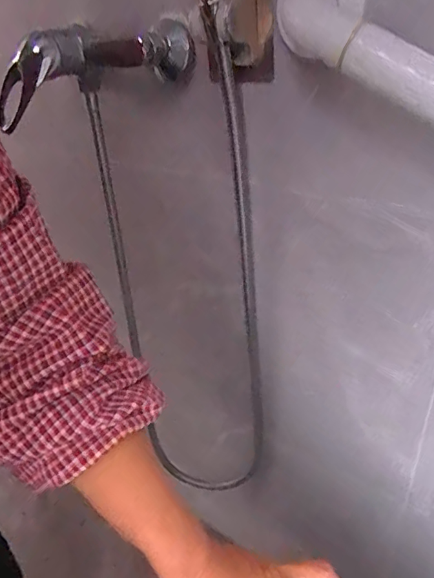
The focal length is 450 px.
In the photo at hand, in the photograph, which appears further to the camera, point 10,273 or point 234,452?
point 234,452

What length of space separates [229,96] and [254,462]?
576 mm

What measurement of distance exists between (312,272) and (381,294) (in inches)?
3.06

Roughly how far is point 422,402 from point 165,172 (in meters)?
0.410

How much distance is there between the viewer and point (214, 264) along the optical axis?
1.974ft

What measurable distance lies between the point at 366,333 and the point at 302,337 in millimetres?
88

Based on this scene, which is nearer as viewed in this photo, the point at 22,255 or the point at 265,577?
the point at 22,255

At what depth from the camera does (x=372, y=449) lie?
56.2 centimetres

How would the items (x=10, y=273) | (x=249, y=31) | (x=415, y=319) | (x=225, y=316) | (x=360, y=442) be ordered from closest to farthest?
1. (x=10, y=273)
2. (x=249, y=31)
3. (x=415, y=319)
4. (x=360, y=442)
5. (x=225, y=316)

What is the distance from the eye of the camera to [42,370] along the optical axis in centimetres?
27.8

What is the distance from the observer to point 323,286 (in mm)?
495

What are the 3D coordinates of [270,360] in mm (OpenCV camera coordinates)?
(73, 97, 607)

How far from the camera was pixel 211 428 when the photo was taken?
0.767 metres

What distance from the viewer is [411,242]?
16.07 inches

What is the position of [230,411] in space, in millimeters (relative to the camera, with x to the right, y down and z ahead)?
(22, 203, 736)

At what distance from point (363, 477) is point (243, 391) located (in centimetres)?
20.8

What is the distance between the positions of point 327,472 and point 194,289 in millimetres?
328

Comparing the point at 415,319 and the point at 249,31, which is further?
the point at 415,319

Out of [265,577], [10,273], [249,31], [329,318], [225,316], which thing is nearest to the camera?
[10,273]

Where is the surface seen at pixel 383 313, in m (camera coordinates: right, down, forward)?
(0.173, 0.026, 0.462)

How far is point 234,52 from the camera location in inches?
15.14

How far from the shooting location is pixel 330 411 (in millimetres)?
575

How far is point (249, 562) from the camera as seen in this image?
0.332 metres
